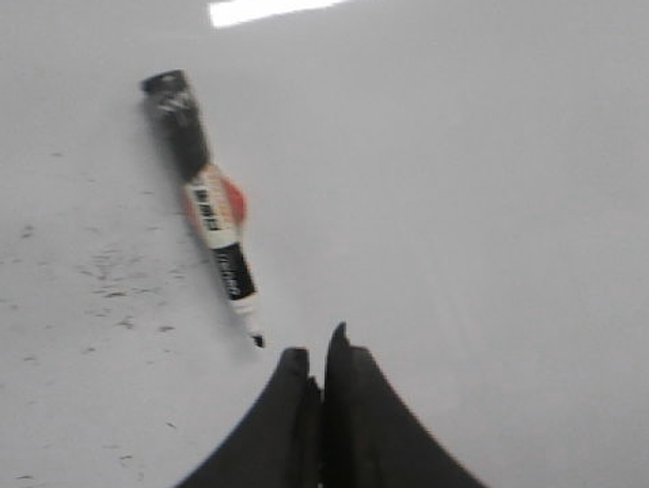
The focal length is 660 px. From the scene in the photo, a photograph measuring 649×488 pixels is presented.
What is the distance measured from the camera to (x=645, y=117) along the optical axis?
1.227 feet

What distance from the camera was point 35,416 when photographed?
0.353m

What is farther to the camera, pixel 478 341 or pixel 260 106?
pixel 478 341

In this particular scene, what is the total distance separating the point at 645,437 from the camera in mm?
432

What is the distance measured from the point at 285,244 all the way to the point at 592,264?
7.15 inches

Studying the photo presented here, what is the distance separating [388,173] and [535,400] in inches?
6.78

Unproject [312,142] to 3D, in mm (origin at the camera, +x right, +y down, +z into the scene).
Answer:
(-6, -53, 344)

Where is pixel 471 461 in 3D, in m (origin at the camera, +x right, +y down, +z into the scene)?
(0.091, 0.134, 0.412)

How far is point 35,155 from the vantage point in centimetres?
32.1

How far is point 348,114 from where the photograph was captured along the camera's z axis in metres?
0.343

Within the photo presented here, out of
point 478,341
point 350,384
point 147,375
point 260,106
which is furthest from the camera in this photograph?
point 478,341

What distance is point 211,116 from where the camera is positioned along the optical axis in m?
0.330

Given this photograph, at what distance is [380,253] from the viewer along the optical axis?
0.367m

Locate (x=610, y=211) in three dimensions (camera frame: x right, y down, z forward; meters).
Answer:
(0.165, -0.019, 0.384)

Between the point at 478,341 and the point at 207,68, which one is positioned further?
the point at 478,341

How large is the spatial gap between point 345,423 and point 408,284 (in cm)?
28.2

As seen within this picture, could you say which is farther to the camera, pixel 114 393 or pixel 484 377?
pixel 484 377

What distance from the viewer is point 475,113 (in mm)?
356

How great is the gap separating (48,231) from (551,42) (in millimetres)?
276

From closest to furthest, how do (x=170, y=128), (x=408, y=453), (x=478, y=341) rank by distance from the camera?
(x=408, y=453) < (x=170, y=128) < (x=478, y=341)

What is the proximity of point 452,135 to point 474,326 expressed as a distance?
0.113 metres

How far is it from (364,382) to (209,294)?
259mm

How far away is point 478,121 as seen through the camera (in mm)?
357
